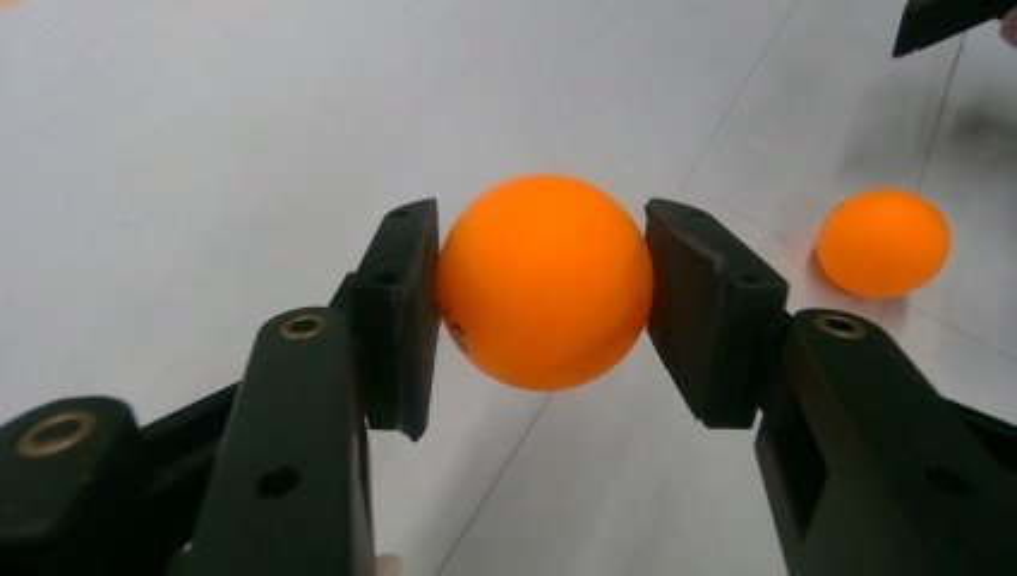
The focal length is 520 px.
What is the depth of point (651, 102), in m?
0.252
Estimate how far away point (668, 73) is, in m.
0.266
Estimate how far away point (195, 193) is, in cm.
19.6
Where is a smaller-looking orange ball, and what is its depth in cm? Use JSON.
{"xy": [883, 234], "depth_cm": 17.9}
